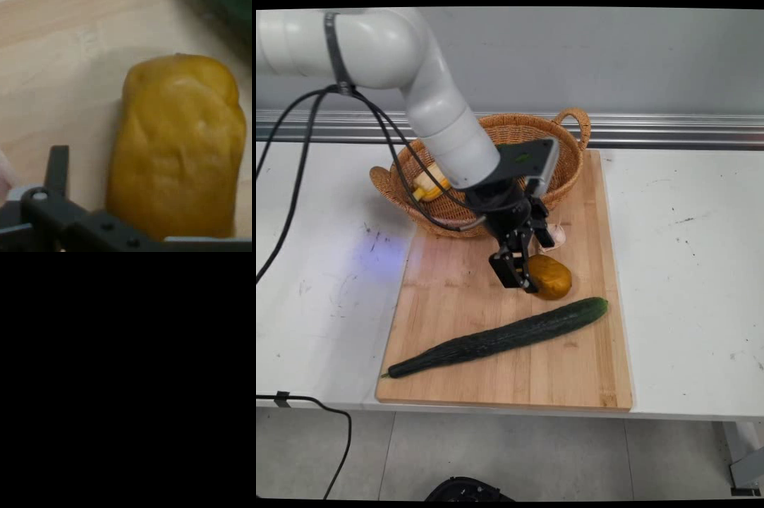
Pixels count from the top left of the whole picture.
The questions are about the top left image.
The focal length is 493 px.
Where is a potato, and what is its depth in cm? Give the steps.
Position in the image: (178, 141)
Edge pixels: (115, 139), (242, 155)
Apparent size = √((242 − 115)² + (155 − 139)²) = 128 px
True size ≈ 5.1 cm
Depth = focal length × true size ÷ apparent size = 493 × 5.1 ÷ 128 = 19.6 cm
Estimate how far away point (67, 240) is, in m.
0.115
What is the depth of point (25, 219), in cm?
12.7
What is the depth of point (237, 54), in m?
0.254
